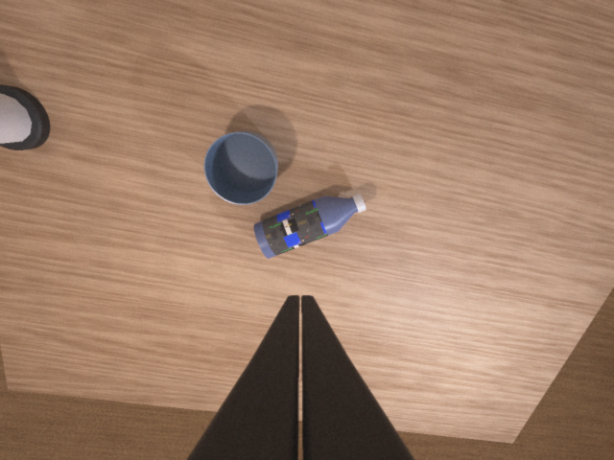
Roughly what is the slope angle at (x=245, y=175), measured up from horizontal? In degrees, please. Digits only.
0
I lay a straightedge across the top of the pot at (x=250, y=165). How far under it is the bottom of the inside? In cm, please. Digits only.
6.9
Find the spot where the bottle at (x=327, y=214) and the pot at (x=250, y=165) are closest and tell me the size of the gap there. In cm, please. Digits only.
4.1
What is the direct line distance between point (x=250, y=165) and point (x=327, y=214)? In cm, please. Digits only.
15.0
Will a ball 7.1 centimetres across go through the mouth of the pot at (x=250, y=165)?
Yep
